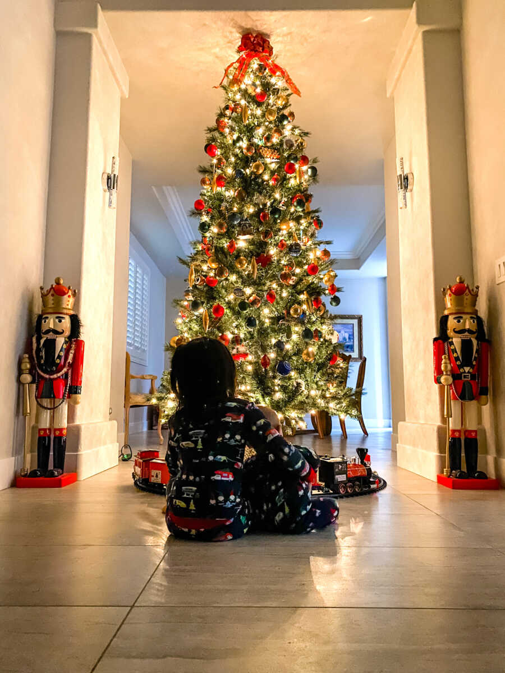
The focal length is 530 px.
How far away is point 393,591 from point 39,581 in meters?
0.80

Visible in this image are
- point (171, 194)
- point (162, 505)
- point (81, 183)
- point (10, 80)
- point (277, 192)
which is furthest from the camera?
point (171, 194)

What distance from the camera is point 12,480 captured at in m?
2.72

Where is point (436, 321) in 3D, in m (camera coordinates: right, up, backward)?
(1.04, 0.08, -3.02)

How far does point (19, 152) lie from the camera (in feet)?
9.16

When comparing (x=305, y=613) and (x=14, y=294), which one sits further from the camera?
(x=14, y=294)

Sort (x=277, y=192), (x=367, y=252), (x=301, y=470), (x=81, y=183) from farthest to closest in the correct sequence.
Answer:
(x=367, y=252) > (x=277, y=192) > (x=81, y=183) > (x=301, y=470)

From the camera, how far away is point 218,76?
4.05 meters

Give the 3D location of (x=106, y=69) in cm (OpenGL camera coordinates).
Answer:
(-99, 181, -362)

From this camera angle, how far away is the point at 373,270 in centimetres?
966

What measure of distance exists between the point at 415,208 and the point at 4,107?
7.89ft

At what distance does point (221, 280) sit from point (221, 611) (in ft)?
10.1

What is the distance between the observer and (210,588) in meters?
1.19

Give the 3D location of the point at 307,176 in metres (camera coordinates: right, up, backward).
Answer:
(0.42, 1.23, -4.10)

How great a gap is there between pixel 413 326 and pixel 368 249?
5440mm

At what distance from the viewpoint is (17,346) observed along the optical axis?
2.77m

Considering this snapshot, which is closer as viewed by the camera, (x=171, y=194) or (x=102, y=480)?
(x=102, y=480)

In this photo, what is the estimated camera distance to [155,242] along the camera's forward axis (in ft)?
26.6

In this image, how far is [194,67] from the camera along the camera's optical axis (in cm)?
392

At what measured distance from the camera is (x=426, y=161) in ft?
10.5

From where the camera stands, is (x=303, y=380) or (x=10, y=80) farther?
(x=303, y=380)

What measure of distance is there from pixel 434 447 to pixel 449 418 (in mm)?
264

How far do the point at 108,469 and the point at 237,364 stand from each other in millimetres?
1123
